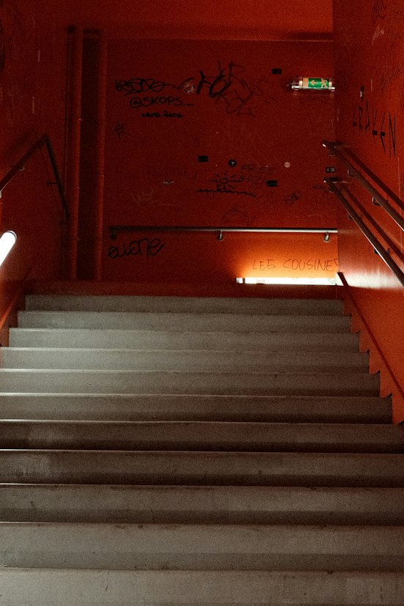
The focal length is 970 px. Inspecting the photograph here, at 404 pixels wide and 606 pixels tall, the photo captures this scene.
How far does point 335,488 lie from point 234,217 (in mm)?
4709

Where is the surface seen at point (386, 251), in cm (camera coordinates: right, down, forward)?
(76, -21, 400)

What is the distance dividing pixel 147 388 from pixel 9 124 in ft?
5.18

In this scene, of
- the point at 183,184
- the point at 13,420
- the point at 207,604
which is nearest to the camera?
the point at 207,604

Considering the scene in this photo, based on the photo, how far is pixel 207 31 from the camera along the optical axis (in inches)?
321

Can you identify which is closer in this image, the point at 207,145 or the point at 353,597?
the point at 353,597

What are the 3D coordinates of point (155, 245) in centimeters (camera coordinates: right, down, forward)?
(-39, -47, 815)

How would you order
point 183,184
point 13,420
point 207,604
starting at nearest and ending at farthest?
point 207,604
point 13,420
point 183,184

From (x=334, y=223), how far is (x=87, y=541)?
5.15 m

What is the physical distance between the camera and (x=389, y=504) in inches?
142

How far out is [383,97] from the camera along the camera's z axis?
471 cm

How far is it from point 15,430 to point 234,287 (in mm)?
1799

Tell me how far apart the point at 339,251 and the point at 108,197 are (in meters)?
2.89

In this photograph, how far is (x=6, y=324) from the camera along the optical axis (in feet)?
16.2

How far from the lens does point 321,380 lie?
454 centimetres

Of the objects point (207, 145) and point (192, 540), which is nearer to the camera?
point (192, 540)

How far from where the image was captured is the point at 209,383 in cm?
451

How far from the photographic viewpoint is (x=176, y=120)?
8.21 meters

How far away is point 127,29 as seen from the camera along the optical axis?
26.9 feet

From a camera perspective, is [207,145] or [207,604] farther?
[207,145]

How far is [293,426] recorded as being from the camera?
4.07m

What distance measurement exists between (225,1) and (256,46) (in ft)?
2.75

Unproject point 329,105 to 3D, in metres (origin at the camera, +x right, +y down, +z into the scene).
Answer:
(1.06, -1.64, 8.22)
